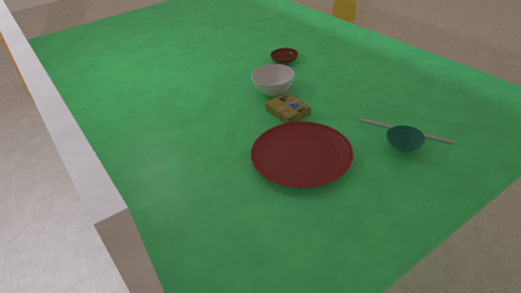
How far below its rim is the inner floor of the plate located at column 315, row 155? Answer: 14 mm
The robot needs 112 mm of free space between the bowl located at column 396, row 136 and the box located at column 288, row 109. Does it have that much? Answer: yes
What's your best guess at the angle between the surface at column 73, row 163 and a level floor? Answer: 0°
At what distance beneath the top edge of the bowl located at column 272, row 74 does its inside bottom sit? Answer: 49 mm
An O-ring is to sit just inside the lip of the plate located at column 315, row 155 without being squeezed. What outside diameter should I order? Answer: 226 mm
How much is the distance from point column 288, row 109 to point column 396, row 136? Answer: 274 mm
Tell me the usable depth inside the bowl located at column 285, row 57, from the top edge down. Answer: 18 mm
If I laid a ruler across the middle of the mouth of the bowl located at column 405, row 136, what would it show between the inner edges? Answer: 82 mm
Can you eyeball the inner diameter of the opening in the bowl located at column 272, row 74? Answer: 121 mm
